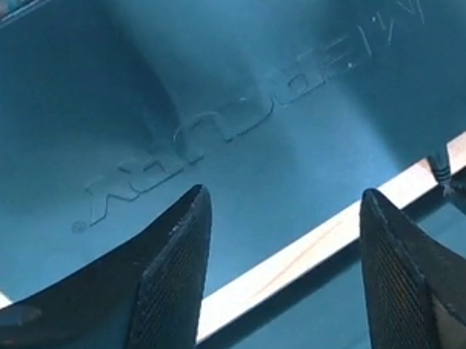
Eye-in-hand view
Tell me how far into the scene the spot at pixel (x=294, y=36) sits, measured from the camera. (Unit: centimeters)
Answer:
15.0 cm
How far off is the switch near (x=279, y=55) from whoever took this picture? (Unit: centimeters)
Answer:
15.2 cm
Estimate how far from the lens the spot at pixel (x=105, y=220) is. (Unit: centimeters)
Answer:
16.1 cm
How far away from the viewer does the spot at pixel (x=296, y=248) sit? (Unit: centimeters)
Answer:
22.2 cm
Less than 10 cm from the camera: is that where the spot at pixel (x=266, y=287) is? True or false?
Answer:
False
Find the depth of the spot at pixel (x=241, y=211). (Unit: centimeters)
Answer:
17.3 cm
